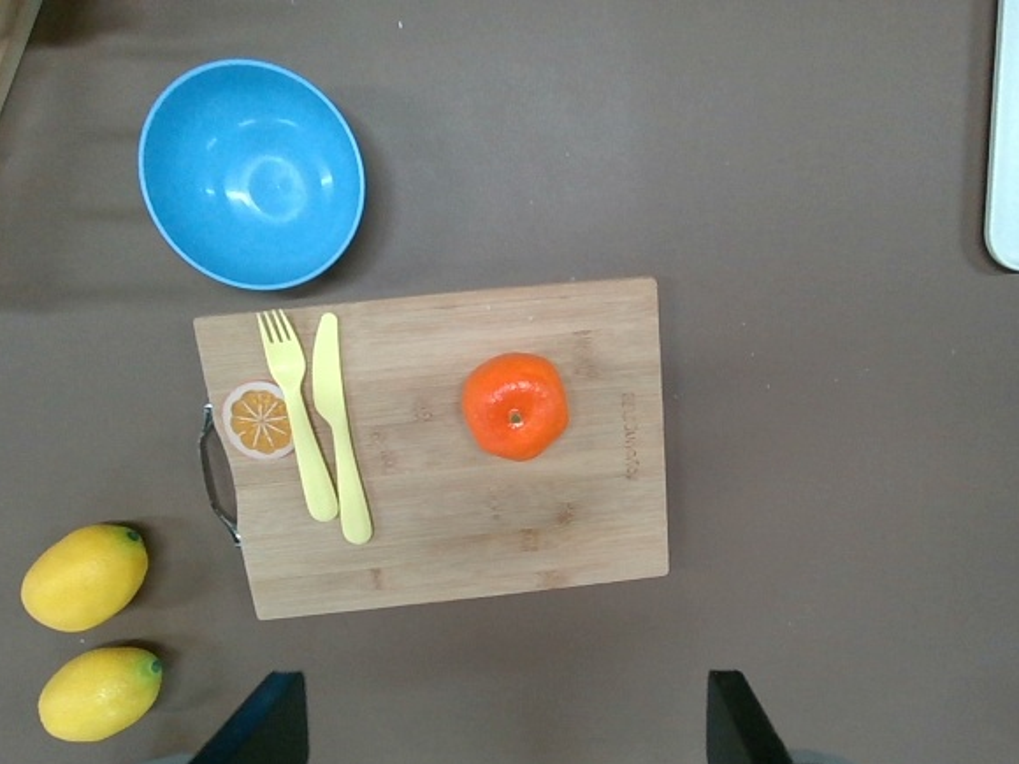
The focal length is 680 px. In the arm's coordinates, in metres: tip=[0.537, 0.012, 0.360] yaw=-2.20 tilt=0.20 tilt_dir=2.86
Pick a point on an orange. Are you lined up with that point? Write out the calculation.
Orange: pixel (513, 399)
Spot straight below the gripper: (504, 401)
Offset right in the picture: about 0.007 m
Offset up in the picture: about 0.001 m
Picture right, in the arm's axes = (cos(yaw), sin(yaw)) = (cos(-2.20), sin(-2.20)) = (-0.589, -0.808)
Picture up, in the arm's axes = (-sin(yaw), cos(yaw)) = (0.808, -0.589)
Move = offset right * picture right + offset up * picture up = 0.007 * (-0.589, -0.808) + 0.001 * (0.808, -0.589) = (-0.003, -0.006) m
Target = tip + move = (0.537, 0.012) + (-0.003, -0.006) = (0.534, 0.006) m
Length of the move = sqrt((-0.003)^2 + (-0.006)^2) = 0.007 m
Lined up (within 0.02 m)? 0.007 < 0.02, so yes
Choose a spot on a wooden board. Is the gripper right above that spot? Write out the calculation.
Wooden board: pixel (469, 522)
Spot straight below the gripper: (504, 401)
Offset right in the picture: about -0.030 m
Offset up in the picture: about -0.107 m
Picture right, in the arm's axes = (cos(yaw), sin(yaw)) = (cos(-2.20), sin(-2.20)) = (-0.589, -0.808)
Picture up, in the arm's axes = (-sin(yaw), cos(yaw)) = (0.808, -0.589)
Move = offset right * picture right + offset up * picture up = -0.030 * (-0.589, -0.808) + (-0.107) * (0.808, -0.589) = (-0.069, 0.087) m
Target = tip + move = (0.537, 0.012) + (-0.069, 0.087) = (0.468, 0.099) m
Length of the move = sqrt((-0.069)^2 + 0.087^2) = 0.111 m
Lined up (within 0.02 m)? 0.111 >= 0.02, so no
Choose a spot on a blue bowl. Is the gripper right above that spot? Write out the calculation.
Blue bowl: pixel (252, 162)
Spot straight below the gripper: (504, 401)
Offset right in the picture: about -0.160 m
Offset up in the picture: about 0.156 m
Picture right, in the arm's axes = (cos(yaw), sin(yaw)) = (cos(-2.20), sin(-2.20)) = (-0.589, -0.808)
Picture up, in the arm's axes = (-sin(yaw), cos(yaw)) = (0.808, -0.589)
Move = offset right * picture right + offset up * picture up = -0.160 * (-0.589, -0.808) + 0.156 * (0.808, -0.589) = (0.220, 0.037) m
Target = tip + move = (0.537, 0.012) + (0.220, 0.037) = (0.757, 0.049) m
Length of the move = sqrt(0.220^2 + 0.037^2) = 0.223 m
Lined up (within 0.02 m)? 0.223 >= 0.02, so no
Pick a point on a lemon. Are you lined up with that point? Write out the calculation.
Lemon: pixel (86, 578)
Spot straight below the gripper: (504, 401)
Offset right in the picture: about -0.295 m
Offset up in the picture: about -0.118 m
Picture right, in the arm's axes = (cos(yaw), sin(yaw)) = (cos(-2.20), sin(-2.20)) = (-0.589, -0.808)
Picture up, in the arm's axes = (-sin(yaw), cos(yaw)) = (0.808, -0.589)
Move = offset right * picture right + offset up * picture up = -0.295 * (-0.589, -0.808) + (-0.118) * (0.808, -0.589) = (0.078, 0.308) m
Target = tip + move = (0.537, 0.012) + (0.078, 0.308) = (0.615, 0.320) m
Length of the move = sqrt(0.078^2 + 0.308^2) = 0.318 m
Lined up (within 0.02 m)? 0.318 >= 0.02, so no
